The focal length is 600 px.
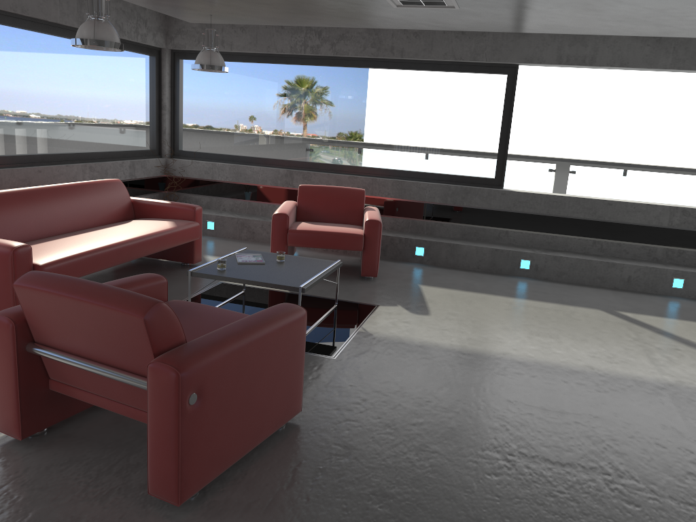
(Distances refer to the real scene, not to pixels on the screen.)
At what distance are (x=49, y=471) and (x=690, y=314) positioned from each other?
5.88 m

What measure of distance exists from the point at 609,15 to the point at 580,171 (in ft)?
15.8

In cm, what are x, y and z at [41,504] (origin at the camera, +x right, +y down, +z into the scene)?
(-129, 103, 254)

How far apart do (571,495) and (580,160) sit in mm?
7285

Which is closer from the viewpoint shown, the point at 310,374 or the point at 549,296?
the point at 310,374

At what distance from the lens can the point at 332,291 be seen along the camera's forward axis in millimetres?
5982

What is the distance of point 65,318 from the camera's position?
2.67 meters

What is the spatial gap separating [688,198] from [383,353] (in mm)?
6898

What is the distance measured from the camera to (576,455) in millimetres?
3227

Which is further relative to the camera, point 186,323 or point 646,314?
point 646,314

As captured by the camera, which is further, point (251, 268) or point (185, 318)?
point (251, 268)

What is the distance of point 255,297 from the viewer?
5635mm

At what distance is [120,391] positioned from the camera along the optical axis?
109 inches

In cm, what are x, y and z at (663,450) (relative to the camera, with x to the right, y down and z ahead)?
(175, 105, 335)

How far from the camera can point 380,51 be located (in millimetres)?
7502

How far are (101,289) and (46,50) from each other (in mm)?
5029

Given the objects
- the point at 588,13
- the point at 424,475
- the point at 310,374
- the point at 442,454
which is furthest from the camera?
the point at 588,13

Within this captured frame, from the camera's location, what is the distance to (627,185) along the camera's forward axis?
9274mm

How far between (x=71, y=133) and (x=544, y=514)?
644 cm

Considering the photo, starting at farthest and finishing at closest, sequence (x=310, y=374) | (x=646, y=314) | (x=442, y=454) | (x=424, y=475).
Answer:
1. (x=646, y=314)
2. (x=310, y=374)
3. (x=442, y=454)
4. (x=424, y=475)

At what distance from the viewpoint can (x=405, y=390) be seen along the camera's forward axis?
153 inches

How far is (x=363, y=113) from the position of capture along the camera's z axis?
7904mm

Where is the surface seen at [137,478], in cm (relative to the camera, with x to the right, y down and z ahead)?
(-96, 100, 276)
